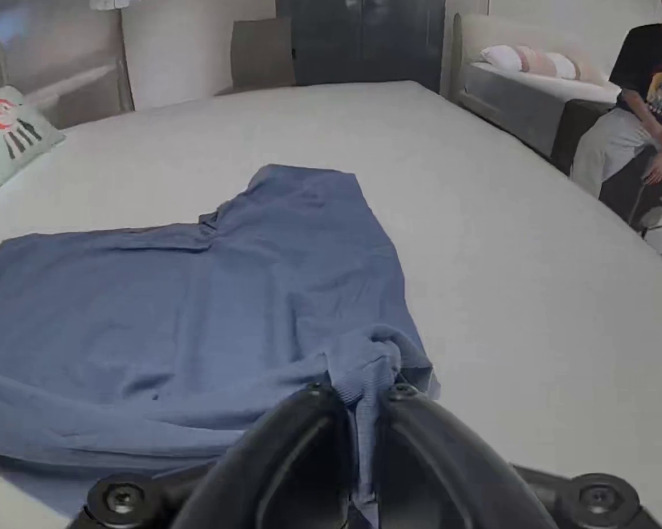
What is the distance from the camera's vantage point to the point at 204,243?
0.36 m

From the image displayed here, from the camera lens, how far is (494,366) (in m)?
0.22

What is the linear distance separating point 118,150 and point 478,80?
2.49m

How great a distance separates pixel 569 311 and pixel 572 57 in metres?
3.23

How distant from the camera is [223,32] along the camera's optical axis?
6.876 ft

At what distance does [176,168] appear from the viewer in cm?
55.4

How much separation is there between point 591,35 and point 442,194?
385.3 centimetres

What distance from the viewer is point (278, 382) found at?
20.3cm

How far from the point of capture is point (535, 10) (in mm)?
2001

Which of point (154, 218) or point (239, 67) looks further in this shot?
point (239, 67)

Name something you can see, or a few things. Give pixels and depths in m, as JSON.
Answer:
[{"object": "T-shirt", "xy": [180, 310], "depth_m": 0.285}]

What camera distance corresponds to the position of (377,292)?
28.6 cm

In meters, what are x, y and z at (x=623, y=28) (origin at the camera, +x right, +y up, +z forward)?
(3.316, 2.654, 1.961)

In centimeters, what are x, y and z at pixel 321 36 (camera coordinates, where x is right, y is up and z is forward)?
(-12.7, 185.8, 223.7)

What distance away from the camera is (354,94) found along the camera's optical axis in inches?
37.91

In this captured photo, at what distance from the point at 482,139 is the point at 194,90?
2601 millimetres

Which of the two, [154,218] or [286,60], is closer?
[154,218]

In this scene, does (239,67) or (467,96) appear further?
(467,96)
